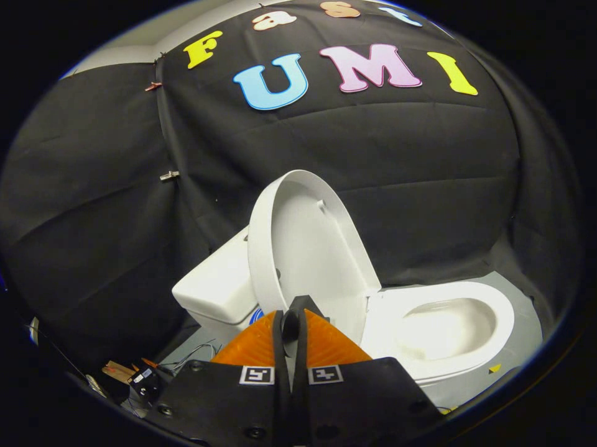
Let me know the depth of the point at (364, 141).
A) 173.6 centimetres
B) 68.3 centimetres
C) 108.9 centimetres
B) 68.3 centimetres
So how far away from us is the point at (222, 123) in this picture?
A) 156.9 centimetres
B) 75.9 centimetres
B) 75.9 centimetres
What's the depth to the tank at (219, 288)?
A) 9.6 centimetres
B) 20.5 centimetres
B) 20.5 centimetres
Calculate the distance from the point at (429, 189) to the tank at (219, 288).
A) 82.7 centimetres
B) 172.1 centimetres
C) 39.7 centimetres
A) 82.7 centimetres
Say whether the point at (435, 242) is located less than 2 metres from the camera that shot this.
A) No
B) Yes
B) Yes
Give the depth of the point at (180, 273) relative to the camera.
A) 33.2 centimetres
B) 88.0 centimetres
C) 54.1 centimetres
B) 88.0 centimetres
